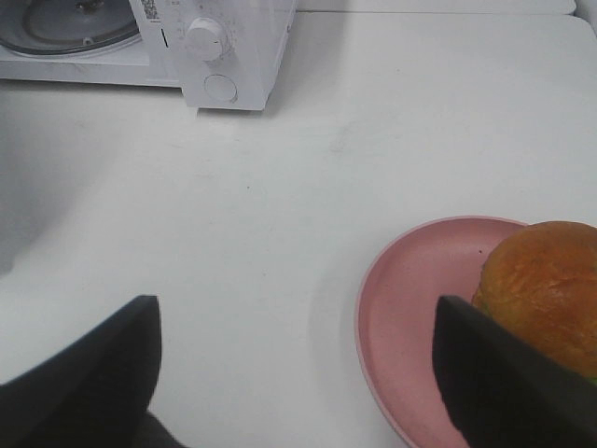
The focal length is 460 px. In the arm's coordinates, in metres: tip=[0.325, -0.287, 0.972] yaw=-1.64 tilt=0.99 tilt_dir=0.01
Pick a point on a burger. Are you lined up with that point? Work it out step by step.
Burger: at (546, 284)
Spot straight below the gripper: below the picture
Gap right in the picture ≈ 0.133 m
Gap up in the picture ≈ 0.078 m
Picture right, in the arm's axes = (cos(yaw), sin(yaw)) = (cos(-1.64), sin(-1.64)) = (-0.069, -0.998)
Picture up, in the arm's axes = (-sin(yaw), cos(yaw)) = (0.998, -0.069)
Move = gap right · picture right + gap up · picture up = 0.133 · (-0.069, -0.998) + 0.078 · (0.998, -0.069) = (0.069, -0.138) m
New position = tip + move = (0.325, -0.287) + (0.069, -0.138) = (0.394, -0.425) m
Length of the move = √(0.069² + (-0.138)²) = 0.154 m
Lined up (within 0.02 m)? 0.154 ≥ 0.02, so no
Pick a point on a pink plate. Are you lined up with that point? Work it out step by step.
Pink plate: at (411, 308)
Spot straight below the gripper: below the picture
Gap right in the picture ≈ 0.066 m
Gap up in the picture ≈ 0.101 m
Picture right, in the arm's axes = (cos(yaw), sin(yaw)) = (cos(-1.64), sin(-1.64)) = (-0.069, -0.998)
Picture up, in the arm's axes = (-sin(yaw), cos(yaw)) = (0.998, -0.069)
Move = gap right · picture right + gap up · picture up = 0.066 · (-0.069, -0.998) + 0.101 · (0.998, -0.069) = (0.096, -0.073) m
New position = tip + move = (0.325, -0.287) + (0.096, -0.073) = (0.421, -0.360) m
Length of the move = √(0.096² + (-0.073)²) = 0.121 m
Lined up (within 0.02 m)? 0.121 ≥ 0.02, so no
